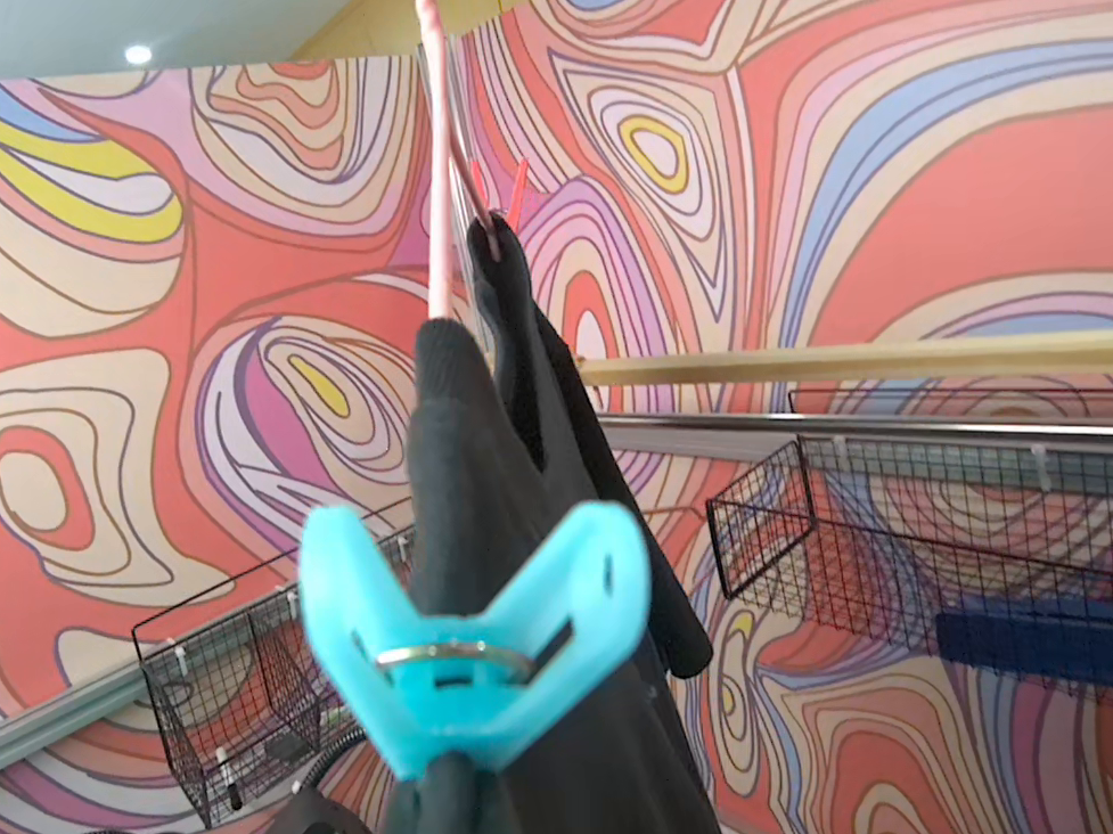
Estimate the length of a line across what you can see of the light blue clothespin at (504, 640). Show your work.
Actual span: about 3.6 cm
Opposite edges: (310, 645), (641, 638)
Apparent span = sqrt((641 - 310)^2 + (645 - 638)^2) = 331 px
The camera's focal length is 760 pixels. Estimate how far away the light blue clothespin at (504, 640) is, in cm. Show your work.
Distance from the camera = focal length * actual span / apparent span = 760 * 3.6 / 331 = 8.3 cm
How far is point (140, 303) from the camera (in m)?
0.796
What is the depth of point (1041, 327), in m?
0.581
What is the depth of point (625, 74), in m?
0.819
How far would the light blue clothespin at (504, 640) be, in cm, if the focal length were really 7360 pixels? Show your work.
Distance from the camera = focal length * actual span / apparent span = 7360 * 3.6 / 331 = 80.0 cm
